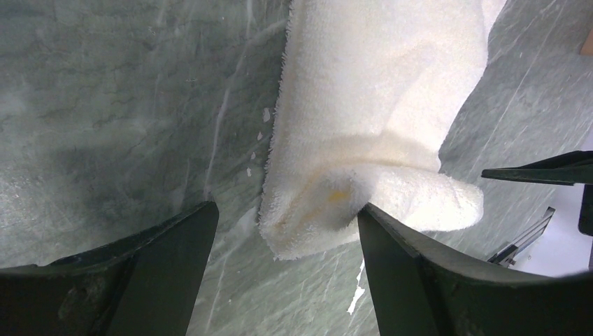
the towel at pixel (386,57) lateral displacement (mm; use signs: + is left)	-51
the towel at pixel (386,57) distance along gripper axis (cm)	5.8
